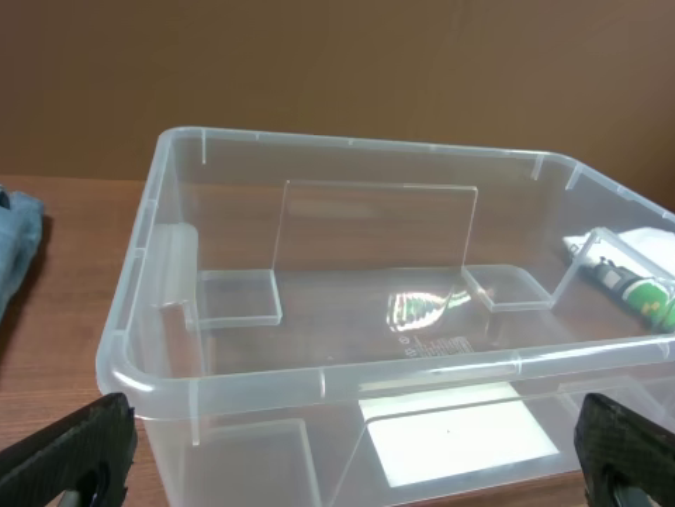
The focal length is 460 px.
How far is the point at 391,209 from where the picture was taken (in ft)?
1.41

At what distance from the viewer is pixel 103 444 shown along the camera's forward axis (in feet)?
0.28

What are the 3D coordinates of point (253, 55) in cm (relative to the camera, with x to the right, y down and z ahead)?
(-9.4, -22.2, 51.7)

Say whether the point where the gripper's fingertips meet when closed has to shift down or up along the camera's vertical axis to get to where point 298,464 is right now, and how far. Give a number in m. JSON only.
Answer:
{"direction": "down", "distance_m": 0.053}

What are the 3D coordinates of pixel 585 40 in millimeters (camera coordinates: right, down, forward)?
(321, -276, 571)

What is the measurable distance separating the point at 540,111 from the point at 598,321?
339mm

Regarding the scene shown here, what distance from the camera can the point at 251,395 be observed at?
14.7 centimetres

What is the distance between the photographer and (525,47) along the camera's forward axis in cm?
56.2

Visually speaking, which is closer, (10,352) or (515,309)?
(10,352)

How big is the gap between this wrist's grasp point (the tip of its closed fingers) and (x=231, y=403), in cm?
6.3

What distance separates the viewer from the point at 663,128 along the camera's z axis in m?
0.67

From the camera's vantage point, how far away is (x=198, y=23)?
48.9 centimetres

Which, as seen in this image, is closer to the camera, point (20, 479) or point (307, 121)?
point (20, 479)

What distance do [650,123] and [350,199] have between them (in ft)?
1.79

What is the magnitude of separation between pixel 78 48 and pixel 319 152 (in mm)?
304

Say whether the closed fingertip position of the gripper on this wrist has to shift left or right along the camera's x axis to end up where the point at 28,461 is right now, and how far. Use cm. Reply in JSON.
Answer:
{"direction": "left", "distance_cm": 4.9}

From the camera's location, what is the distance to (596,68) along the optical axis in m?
0.60

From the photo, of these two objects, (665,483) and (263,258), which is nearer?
(665,483)

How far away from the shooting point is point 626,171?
70.9cm

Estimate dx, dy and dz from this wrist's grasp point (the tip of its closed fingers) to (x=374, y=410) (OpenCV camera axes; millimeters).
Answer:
(10, 26, 80)

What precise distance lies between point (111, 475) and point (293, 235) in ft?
1.11

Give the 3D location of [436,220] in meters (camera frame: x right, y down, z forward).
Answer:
(0.099, -0.033, 0.450)

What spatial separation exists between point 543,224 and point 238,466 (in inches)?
16.05

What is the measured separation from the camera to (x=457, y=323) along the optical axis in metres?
0.41

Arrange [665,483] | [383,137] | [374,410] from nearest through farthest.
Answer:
[665,483]
[374,410]
[383,137]

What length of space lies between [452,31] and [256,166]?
0.32m

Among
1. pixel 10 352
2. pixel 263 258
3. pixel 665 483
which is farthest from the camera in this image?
pixel 263 258
